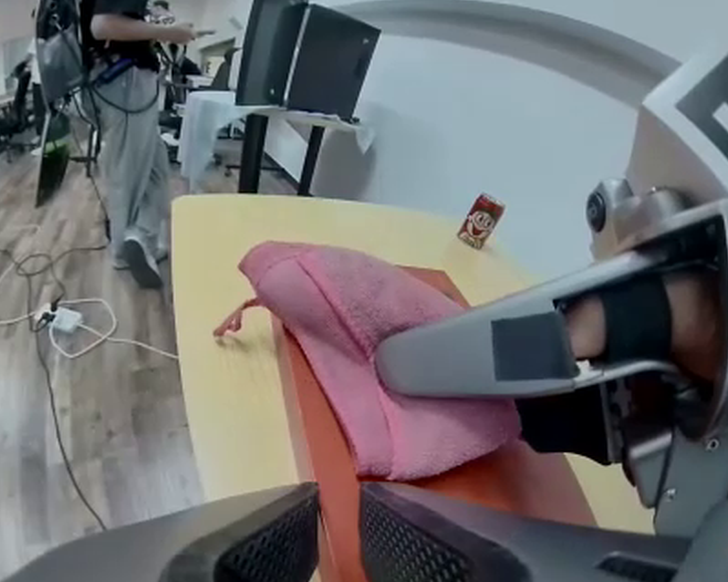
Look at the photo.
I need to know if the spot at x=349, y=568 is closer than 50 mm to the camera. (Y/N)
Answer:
N
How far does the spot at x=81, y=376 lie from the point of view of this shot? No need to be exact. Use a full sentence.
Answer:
The distance between the lens and the spot at x=81, y=376 is 658 mm.
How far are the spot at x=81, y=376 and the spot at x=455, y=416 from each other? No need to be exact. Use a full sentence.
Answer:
The spot at x=455, y=416 lies at a distance from the spot at x=81, y=376 of about 1200 mm.
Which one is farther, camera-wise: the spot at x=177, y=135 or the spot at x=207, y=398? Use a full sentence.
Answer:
Of the spot at x=177, y=135 and the spot at x=207, y=398, the more remote from the camera is the spot at x=177, y=135.
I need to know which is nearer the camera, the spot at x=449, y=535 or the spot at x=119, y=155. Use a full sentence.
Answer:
Between the spot at x=449, y=535 and the spot at x=119, y=155, the lens is nearest to the spot at x=449, y=535.
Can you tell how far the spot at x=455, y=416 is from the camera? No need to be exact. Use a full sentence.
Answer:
The spot at x=455, y=416 sits 101 mm from the camera.
